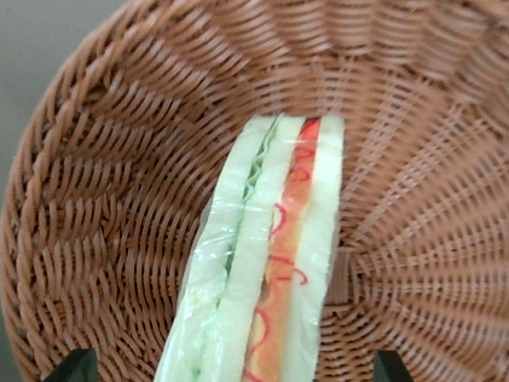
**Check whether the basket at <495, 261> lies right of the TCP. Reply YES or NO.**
YES

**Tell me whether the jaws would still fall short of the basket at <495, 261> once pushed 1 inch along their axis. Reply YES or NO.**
YES

